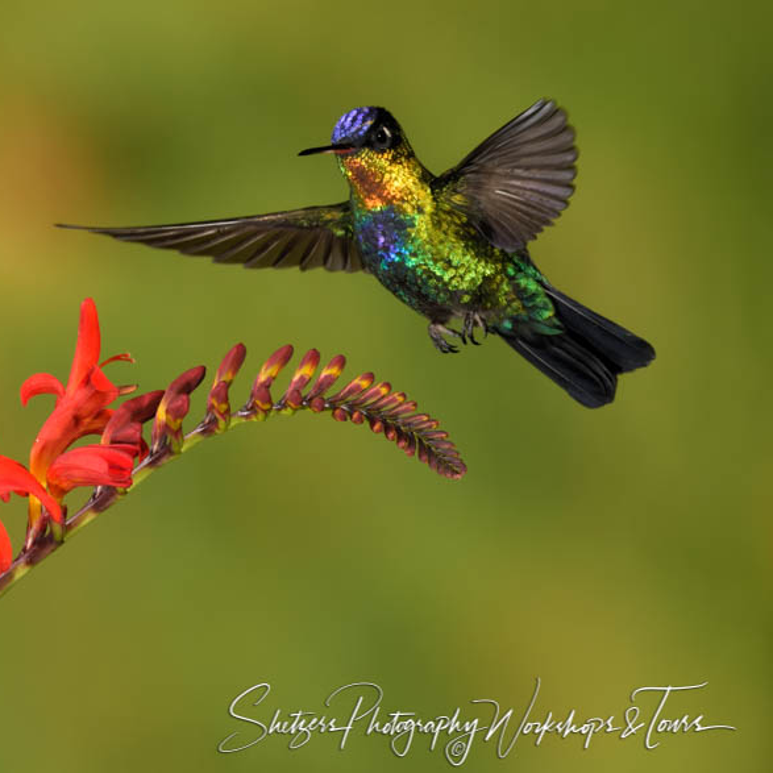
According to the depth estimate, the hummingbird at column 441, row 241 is 37.3 cm from the camera.
